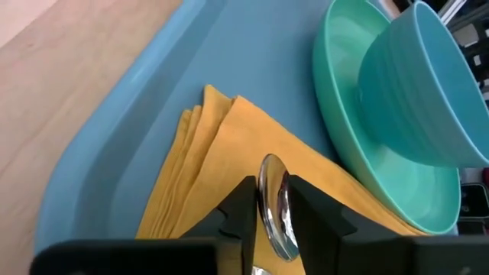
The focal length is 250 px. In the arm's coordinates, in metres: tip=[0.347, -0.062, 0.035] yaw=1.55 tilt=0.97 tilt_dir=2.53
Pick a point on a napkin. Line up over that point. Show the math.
Napkin: at (223, 143)
Spot straight below the gripper: (221, 196)
Error right in the picture ≈ -0.009 m
Error up in the picture ≈ 0.024 m
Picture right, in the arm's axes = (cos(yaw), sin(yaw)) = (cos(1.55), sin(1.55)) = (0.021, 1.000)
Picture up, in the arm's axes = (-sin(yaw), cos(yaw)) = (-1.000, 0.021)
Move = error right · picture right + error up · picture up = -0.009 · (0.021, 1.000) + 0.024 · (-1.000, 0.021) = (-0.024, -0.008) m
Goal = tip + move = (0.347, -0.062) + (-0.024, -0.008) = (0.323, -0.070) m
Length of the move = √((-0.024)² + (-0.008)²) = 0.025 m
Lined up to begin with (within 0.02 m)? 0.025 ≥ 0.02, so no
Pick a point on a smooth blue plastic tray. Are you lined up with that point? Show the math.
Smooth blue plastic tray: at (231, 44)
Spot straight below the gripper: (221, 196)
Error right in the picture ≈ 0.003 m
Error up in the picture ≈ 0.110 m
Picture right, in the arm's axes = (cos(yaw), sin(yaw)) = (cos(1.55), sin(1.55)) = (0.021, 1.000)
Picture up, in the arm's axes = (-sin(yaw), cos(yaw)) = (-1.000, 0.021)
Move = error right · picture right + error up · picture up = 0.003 · (0.021, 1.000) + 0.110 · (-1.000, 0.021) = (-0.110, 0.005) m
Goal = tip + move = (0.347, -0.062) + (-0.110, 0.005) = (0.237, -0.057) m
Length of the move = √((-0.110)² + 0.005²) = 0.110 m
Lined up (within 0.02 m)? 0.110 ≥ 0.02, so no
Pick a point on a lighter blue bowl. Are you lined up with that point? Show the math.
Lighter blue bowl: at (426, 114)
Spot straight below the gripper: (221, 196)
Error right in the picture ≈ 0.122 m
Error up in the picture ≈ 0.060 m
Picture right, in the arm's axes = (cos(yaw), sin(yaw)) = (cos(1.55), sin(1.55)) = (0.021, 1.000)
Picture up, in the arm's axes = (-sin(yaw), cos(yaw)) = (-1.000, 0.021)
Move = error right · picture right + error up · picture up = 0.122 · (0.021, 1.000) + 0.060 · (-1.000, 0.021) = (-0.057, 0.123) m
Goal = tip + move = (0.347, -0.062) + (-0.057, 0.123) = (0.290, 0.061) m
Length of the move = √((-0.057)² + 0.123²) = 0.136 m
Lined up (within 0.02 m)? 0.136 ≥ 0.02, so no
